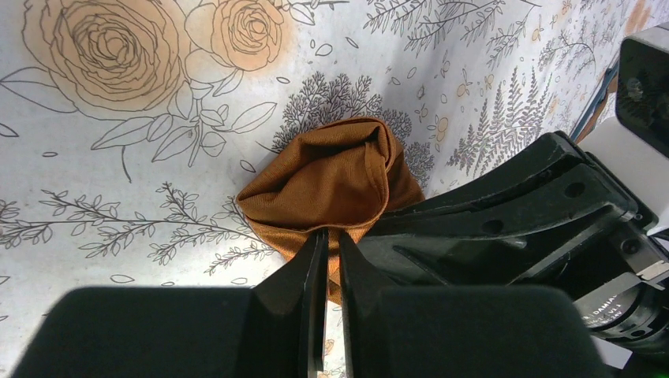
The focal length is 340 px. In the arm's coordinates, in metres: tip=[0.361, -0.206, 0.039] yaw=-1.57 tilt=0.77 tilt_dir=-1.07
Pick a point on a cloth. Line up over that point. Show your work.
Cloth: at (338, 179)
Going straight down, the gripper lands at: (331, 235)
Offset right in the picture ≈ 0.009 m
Offset up in the picture ≈ 0.021 m
Picture right, in the arm's axes = (cos(yaw), sin(yaw)) = (cos(-1.57), sin(-1.57)) = (0.001, -1.000)
Picture up, in the arm's axes = (-sin(yaw), cos(yaw)) = (1.000, 0.001)
Move = offset right × picture right + offset up × picture up = 0.009 × (0.001, -1.000) + 0.021 × (1.000, 0.001) = (0.021, -0.009) m
Goal = tip + move = (0.361, -0.206) + (0.021, -0.009) = (0.382, -0.215) m
Length of the move = √(0.021² + (-0.009)²) = 0.023 m
Lined up before moving (within 0.02 m)? 0.023 ≥ 0.02, so no
